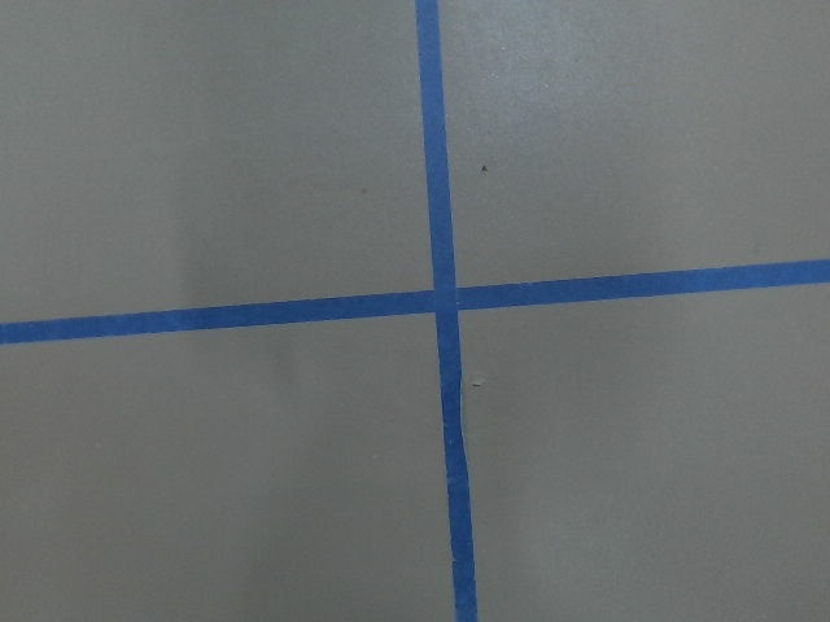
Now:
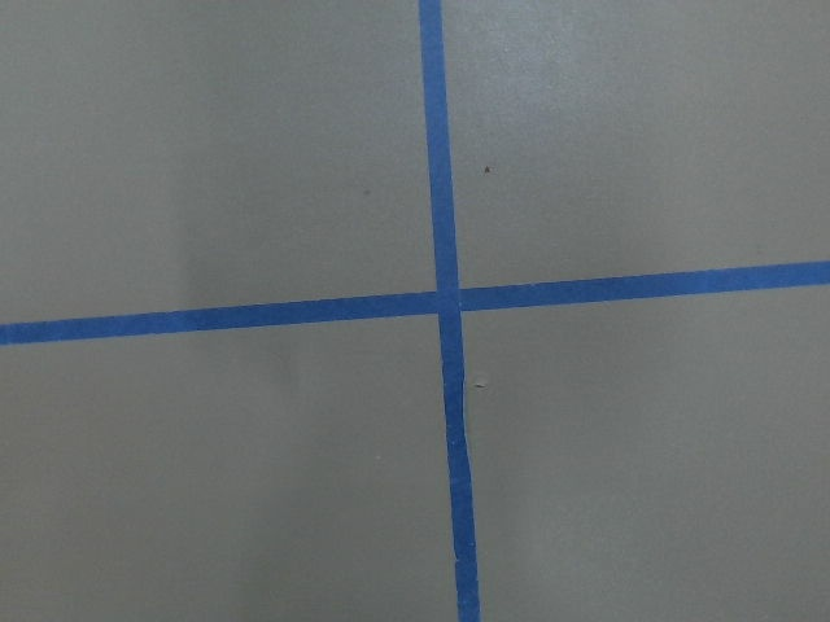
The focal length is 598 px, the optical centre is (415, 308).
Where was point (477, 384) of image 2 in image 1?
[475, 383]
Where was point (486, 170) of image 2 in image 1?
[483, 169]
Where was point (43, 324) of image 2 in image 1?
[40, 323]
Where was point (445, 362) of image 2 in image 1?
[442, 361]
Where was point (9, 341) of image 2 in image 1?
[6, 340]
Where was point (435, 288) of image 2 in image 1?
[432, 287]
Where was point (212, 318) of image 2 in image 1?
[208, 317]
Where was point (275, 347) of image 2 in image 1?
[272, 347]
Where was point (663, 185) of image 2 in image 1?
[660, 184]
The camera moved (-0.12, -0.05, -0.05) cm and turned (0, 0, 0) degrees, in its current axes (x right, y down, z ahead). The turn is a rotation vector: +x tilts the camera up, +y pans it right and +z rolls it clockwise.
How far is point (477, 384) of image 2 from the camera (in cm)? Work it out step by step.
Same point in image 1: (475, 383)
Lens distortion: small
With the camera's turn undone = (475, 383) rotated by (0, 0, 0) degrees = (475, 383)
Shift in x = 475 - 477 = -2 px, too small to triangulate
Estimated depth ≈ 26.9 cm
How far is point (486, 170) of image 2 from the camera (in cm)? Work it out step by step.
Same point in image 1: (483, 169)
Lens distortion: small
With the camera's turn undone = (483, 169) rotated by (0, 0, 0) degrees = (483, 169)
Shift in x = 483 - 486 = -3 px, too small to triangulate
Estimated depth ≈ 26.9 cm
